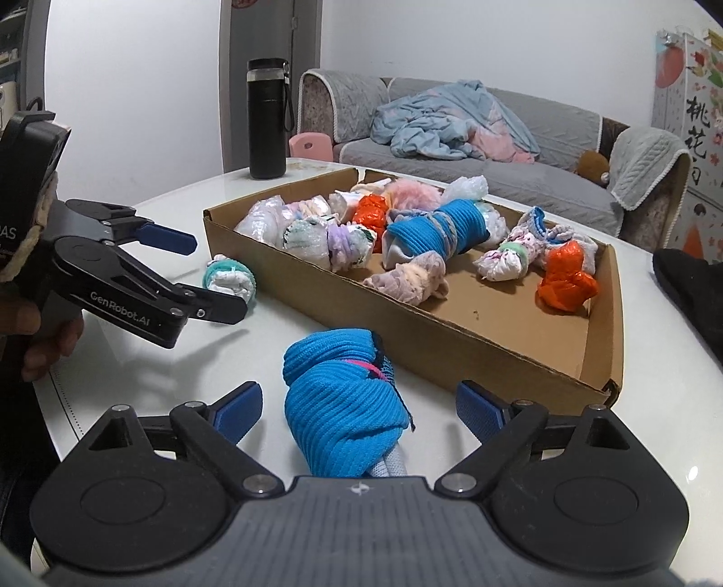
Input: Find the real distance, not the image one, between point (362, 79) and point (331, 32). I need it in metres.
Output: ~0.704 m
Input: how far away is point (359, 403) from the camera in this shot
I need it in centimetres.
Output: ~11.9 cm
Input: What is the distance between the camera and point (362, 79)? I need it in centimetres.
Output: ~140.6 cm
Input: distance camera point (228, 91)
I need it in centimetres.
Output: ~130.1 cm
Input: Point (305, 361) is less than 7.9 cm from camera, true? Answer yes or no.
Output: no
